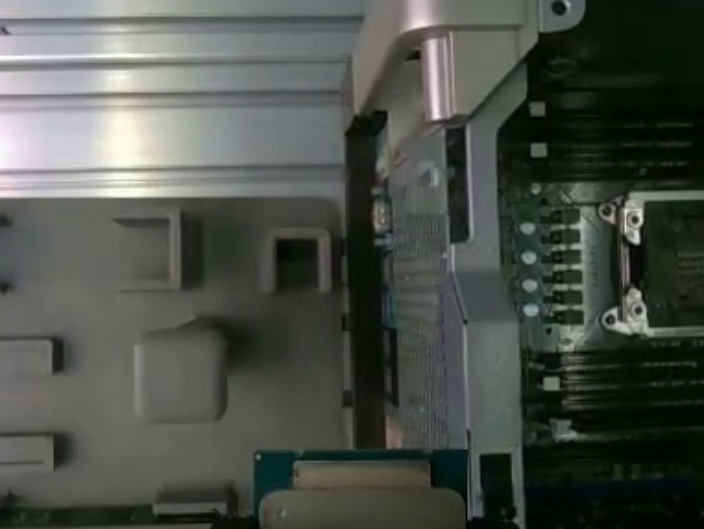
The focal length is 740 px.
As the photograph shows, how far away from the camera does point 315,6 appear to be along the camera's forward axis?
1.273 feet

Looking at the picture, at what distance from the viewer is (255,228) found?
37.6 cm

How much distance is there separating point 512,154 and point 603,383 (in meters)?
0.126

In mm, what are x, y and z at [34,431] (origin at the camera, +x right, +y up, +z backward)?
(-159, -84, -358)

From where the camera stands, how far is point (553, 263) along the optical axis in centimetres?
38.0

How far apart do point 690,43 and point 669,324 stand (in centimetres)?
14.7

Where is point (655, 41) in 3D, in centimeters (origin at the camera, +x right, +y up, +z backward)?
(12.4, 9.2, -30.6)

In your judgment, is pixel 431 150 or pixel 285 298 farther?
pixel 285 298

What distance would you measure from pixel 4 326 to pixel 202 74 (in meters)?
0.163

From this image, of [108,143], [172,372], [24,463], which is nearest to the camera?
[172,372]

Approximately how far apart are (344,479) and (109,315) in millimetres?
244

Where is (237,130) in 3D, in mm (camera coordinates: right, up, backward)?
(-60, 70, -382)

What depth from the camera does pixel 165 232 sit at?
1.209ft

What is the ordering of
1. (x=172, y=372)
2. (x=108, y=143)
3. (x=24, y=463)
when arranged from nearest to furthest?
(x=172, y=372)
(x=24, y=463)
(x=108, y=143)

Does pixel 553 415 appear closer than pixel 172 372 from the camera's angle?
No

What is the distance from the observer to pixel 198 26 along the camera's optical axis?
38.1 cm

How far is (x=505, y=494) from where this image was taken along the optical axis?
0.221 meters

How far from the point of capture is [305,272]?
366 millimetres

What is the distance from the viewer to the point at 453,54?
22.6 cm

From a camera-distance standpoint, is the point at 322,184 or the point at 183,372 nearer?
the point at 183,372

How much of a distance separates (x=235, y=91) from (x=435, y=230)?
0.176 metres

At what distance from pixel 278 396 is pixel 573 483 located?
158mm

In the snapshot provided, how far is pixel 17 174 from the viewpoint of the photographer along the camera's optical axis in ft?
1.208
